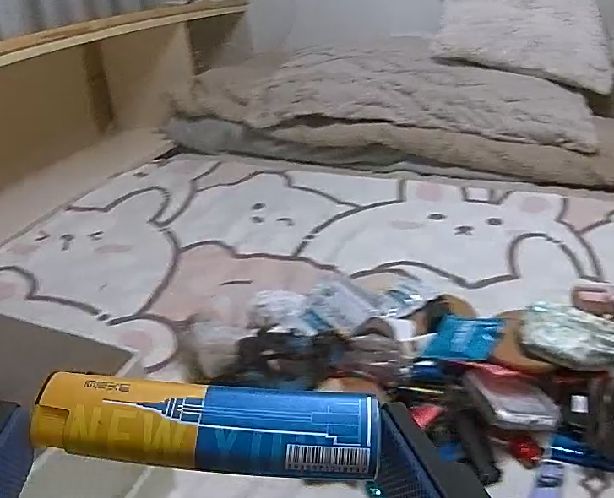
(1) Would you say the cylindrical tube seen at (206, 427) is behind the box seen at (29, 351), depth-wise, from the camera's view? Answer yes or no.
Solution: no
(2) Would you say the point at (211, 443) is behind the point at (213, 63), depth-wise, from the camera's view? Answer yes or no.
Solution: no
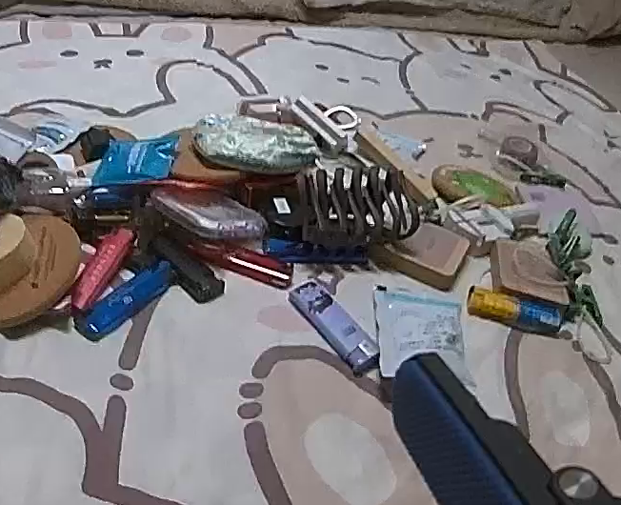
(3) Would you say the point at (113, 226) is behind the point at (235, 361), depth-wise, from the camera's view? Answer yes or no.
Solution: yes
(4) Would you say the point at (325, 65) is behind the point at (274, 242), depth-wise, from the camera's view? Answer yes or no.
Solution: yes
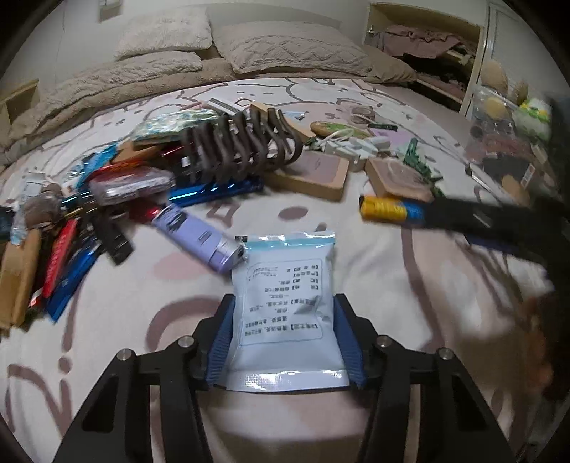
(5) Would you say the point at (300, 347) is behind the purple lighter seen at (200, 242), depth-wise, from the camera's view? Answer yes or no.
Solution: no
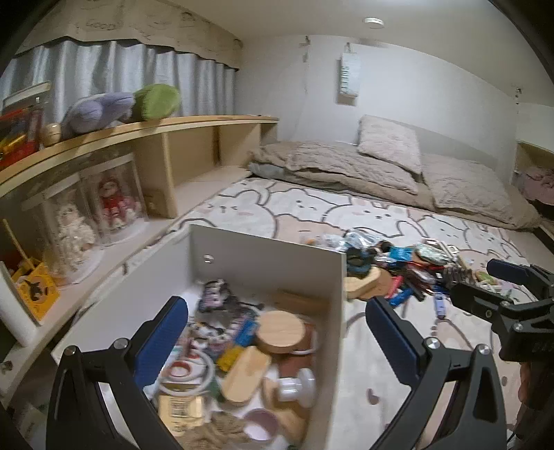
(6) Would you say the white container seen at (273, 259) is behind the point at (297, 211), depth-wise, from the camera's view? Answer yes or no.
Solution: no
